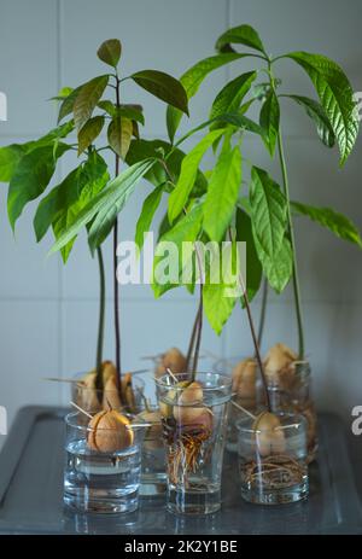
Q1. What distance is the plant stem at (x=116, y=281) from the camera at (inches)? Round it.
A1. 51 inches

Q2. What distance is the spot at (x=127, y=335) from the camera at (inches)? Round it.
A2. 59 inches

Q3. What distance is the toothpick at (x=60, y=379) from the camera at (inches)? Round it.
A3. 55 inches

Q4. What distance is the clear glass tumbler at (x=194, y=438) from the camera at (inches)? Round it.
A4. 48 inches

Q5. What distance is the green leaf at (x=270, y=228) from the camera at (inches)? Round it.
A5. 45 inches

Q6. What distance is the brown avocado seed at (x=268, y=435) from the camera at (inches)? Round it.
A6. 49 inches

